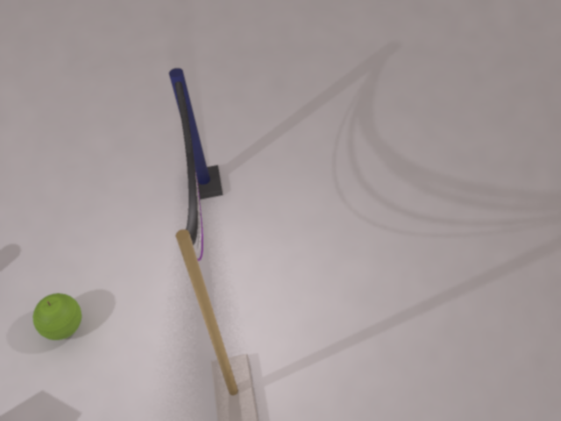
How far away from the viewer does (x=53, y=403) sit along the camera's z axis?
3.398ft

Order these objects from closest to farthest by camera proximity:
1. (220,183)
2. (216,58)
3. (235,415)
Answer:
(235,415)
(220,183)
(216,58)

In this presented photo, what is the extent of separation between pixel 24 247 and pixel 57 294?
0.627 feet

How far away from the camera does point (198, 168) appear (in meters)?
1.236

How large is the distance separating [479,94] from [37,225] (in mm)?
886

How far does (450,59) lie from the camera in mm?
1453

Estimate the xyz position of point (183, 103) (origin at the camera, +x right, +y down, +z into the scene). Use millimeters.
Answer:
(-151, -166, 1078)

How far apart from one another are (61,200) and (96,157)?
118 millimetres

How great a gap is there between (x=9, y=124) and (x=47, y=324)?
1.868ft

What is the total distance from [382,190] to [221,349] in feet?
1.582

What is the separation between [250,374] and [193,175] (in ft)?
1.000

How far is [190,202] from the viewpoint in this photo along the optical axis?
914mm

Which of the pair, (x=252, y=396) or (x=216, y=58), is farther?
(x=216, y=58)

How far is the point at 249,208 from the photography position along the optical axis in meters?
1.243

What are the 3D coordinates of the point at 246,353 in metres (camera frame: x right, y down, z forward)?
(-0.051, 0.216, 1.044)

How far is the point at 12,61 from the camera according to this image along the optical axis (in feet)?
5.196

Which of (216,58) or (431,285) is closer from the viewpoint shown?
(431,285)

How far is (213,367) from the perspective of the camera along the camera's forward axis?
1.032 m

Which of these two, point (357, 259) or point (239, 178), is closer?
point (357, 259)

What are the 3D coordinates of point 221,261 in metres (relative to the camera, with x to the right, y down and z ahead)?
(-0.100, 0.087, 1.173)

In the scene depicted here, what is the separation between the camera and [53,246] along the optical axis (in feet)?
4.029

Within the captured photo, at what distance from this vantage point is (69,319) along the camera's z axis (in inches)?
42.01

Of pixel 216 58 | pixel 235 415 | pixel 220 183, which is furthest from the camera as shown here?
pixel 216 58
